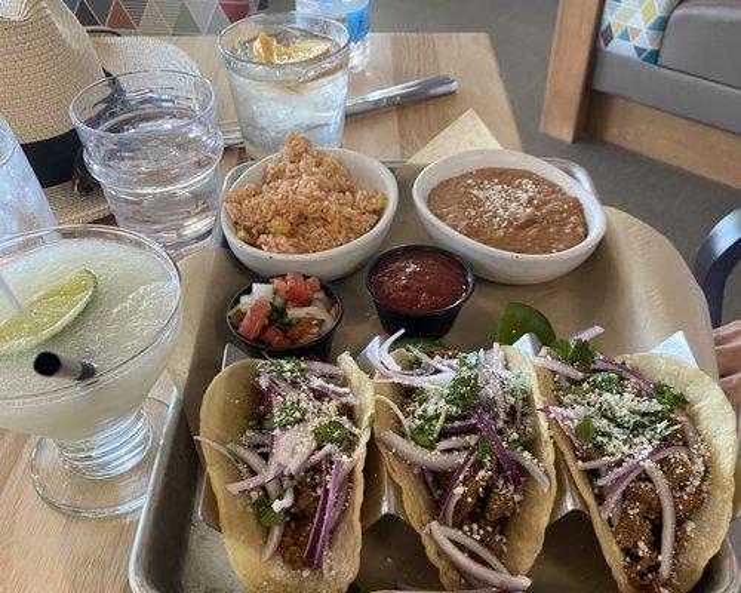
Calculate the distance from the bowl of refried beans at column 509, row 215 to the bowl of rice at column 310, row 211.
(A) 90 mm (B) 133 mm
(B) 133 mm
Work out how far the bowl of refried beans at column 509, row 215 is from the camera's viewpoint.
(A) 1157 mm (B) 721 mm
(B) 721 mm
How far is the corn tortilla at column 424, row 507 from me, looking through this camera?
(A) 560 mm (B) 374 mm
(A) 560 mm
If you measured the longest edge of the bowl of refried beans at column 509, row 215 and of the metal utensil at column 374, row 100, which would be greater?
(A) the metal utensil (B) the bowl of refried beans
(A) the metal utensil
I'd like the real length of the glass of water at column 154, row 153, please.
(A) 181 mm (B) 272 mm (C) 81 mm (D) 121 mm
(D) 121 mm
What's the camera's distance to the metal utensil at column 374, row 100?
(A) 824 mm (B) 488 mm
(A) 824 mm
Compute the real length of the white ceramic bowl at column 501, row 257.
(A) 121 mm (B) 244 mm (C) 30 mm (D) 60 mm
(A) 121 mm
